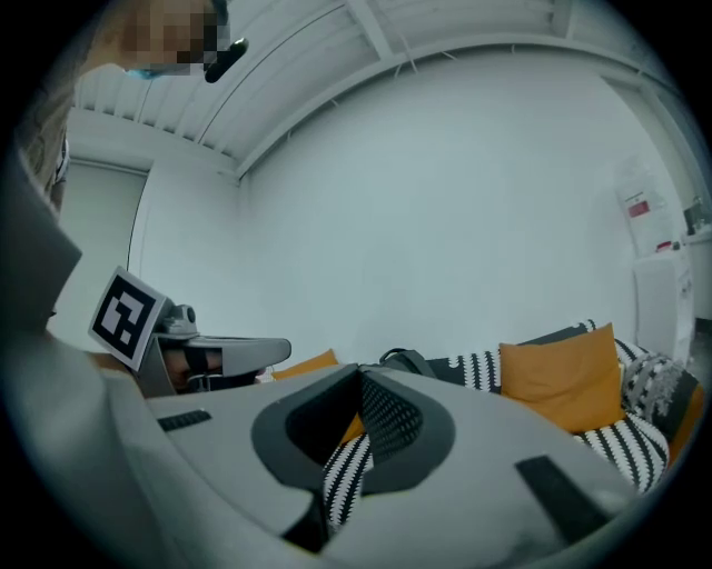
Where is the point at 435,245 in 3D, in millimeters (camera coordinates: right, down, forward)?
(413, -197, 821)

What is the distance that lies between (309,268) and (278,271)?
1.171 ft

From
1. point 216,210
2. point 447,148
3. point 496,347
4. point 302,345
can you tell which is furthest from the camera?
point 216,210

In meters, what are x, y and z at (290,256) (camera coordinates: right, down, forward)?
(-0.523, -0.211, 1.281)

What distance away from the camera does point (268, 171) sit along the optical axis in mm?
1517

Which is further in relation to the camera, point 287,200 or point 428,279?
point 287,200

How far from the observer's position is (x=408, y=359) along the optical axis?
0.710 meters

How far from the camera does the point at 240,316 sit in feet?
4.683

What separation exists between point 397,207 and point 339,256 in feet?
1.532

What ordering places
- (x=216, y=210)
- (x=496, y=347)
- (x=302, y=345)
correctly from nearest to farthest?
(x=496, y=347)
(x=302, y=345)
(x=216, y=210)

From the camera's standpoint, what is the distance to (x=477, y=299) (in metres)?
0.719

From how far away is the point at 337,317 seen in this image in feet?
3.515

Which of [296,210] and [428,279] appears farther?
[296,210]

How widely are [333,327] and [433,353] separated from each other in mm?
632

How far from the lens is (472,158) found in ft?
2.326

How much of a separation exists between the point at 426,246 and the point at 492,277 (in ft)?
1.208

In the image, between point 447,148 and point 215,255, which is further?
point 215,255

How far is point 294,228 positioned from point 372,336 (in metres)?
1.011

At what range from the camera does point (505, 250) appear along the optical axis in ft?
2.157

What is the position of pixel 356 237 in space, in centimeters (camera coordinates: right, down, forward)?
(0.0, -28.4, 102.8)

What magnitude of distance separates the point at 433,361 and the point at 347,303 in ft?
1.948

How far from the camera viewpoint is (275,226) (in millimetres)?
1388

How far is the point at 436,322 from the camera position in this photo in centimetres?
80.9
